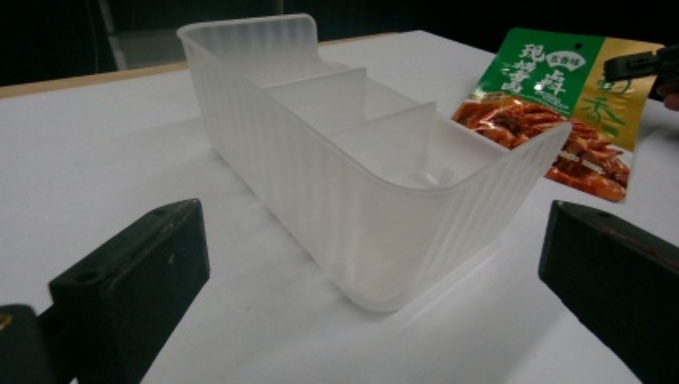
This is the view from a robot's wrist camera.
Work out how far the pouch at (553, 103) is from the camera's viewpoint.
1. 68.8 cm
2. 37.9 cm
2. 37.9 cm
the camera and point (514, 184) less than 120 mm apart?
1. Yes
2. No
2. No
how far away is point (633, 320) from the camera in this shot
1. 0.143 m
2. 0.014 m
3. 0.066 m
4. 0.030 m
3. 0.066 m
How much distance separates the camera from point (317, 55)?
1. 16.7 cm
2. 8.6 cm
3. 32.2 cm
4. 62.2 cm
3. 32.2 cm
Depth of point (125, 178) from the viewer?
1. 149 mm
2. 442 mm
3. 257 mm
3. 257 mm
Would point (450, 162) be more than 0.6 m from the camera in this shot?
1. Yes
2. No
2. No
